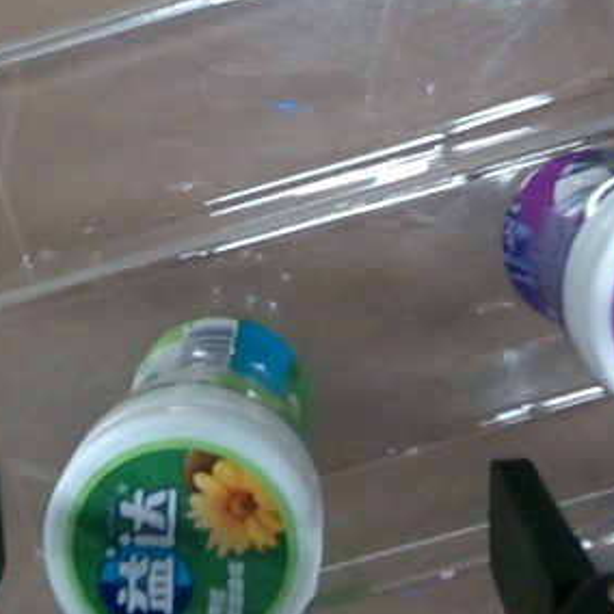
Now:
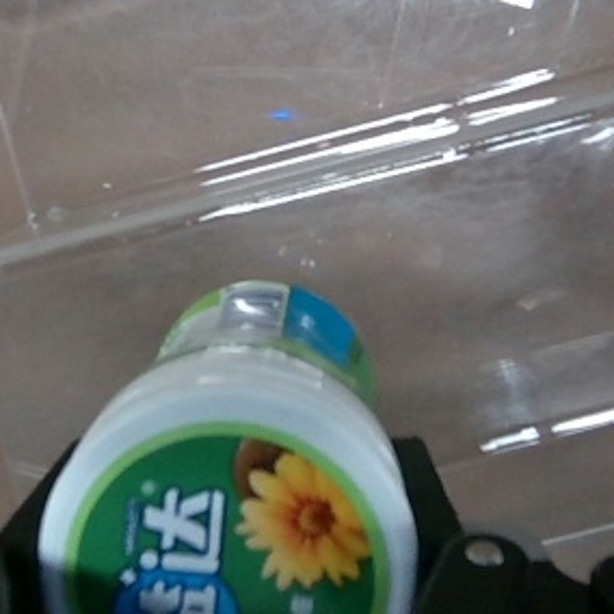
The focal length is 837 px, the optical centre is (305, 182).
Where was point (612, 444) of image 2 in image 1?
[535, 438]
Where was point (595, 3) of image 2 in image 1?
[507, 58]
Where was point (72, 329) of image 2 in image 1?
[64, 352]
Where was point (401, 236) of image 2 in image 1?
[345, 264]
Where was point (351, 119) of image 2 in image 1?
[299, 165]
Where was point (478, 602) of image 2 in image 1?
on the gripper
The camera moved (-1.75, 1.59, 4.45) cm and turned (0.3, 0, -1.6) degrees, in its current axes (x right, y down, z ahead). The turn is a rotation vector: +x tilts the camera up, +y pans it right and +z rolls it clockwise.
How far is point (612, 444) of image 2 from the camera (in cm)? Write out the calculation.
Match in image 1: (535, 438)
Lens distortion: small
Without the rotation = (535, 438) rotated by (-0.3, 0, 1.6) degrees = (528, 449)
Parallax in x = 528 − 612 = -84 px
Pixels from centre = 528 − 305 = 223 px
Depth = (focal length × move right − pixels from centre × move ahead) / parallax = (837 × (-1.75) − 223 × 4.45) / (-84) = (-1464.75 − 992.35) / (-84) = -2457.1 / (-84) = 29.3 cm
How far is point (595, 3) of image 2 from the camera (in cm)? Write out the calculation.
Match in image 1: (507, 58)
Lens distortion: small
Without the rotation = (507, 58) rotated by (-0.3, 0, 1.6) degrees = (510, 68)
Parallax in x = 510 − 595 = -85 px
Pixels from centre = 510 − 305 = 205 px
Depth = (focal length × move right − pixels from centre × move ahead) / parallax = (837 × (-1.75) − 205 × 4.45) / (-85) = (-1464.75 − 912.25) / (-85) = -2377 / (-85) = 28.0 cm
